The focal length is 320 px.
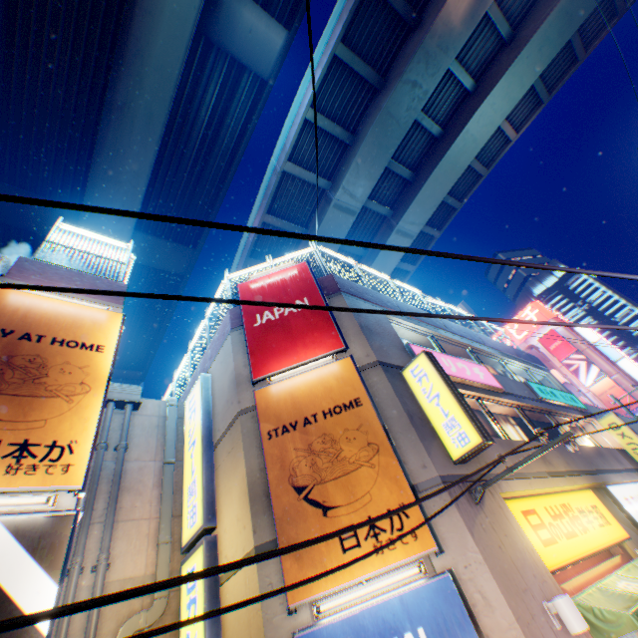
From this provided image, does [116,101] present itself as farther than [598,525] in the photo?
Yes

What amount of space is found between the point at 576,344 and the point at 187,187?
52883 mm

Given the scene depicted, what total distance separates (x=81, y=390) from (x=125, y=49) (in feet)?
52.6

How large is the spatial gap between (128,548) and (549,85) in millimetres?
31796

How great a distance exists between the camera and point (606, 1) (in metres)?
18.5

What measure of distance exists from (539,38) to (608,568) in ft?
78.4

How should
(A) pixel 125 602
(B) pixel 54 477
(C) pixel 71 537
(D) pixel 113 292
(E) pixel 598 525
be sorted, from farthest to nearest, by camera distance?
1. (E) pixel 598 525
2. (A) pixel 125 602
3. (B) pixel 54 477
4. (C) pixel 71 537
5. (D) pixel 113 292

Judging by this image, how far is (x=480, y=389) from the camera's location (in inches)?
426

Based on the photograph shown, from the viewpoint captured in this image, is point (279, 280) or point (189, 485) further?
point (279, 280)

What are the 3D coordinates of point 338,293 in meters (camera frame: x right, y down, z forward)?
(0.63, -0.83, 10.38)

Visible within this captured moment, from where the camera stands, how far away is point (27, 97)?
15.4m

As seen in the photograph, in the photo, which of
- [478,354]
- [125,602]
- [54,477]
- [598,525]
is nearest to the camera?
[54,477]

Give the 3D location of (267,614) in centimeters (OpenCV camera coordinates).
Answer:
(-86, 494, 533)

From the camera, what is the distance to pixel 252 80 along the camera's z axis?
57.7 feet

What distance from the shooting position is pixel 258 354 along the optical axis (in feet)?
29.5

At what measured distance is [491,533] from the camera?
5.83 meters

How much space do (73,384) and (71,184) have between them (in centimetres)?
1760

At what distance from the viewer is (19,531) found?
441 cm

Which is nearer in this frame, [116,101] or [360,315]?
[360,315]

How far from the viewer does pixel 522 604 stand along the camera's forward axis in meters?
5.02

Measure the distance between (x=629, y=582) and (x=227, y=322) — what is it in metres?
11.7

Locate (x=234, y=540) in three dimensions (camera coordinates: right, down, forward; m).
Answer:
(-1.77, 4.65, 6.69)

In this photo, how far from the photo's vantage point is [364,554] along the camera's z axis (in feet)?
10.6
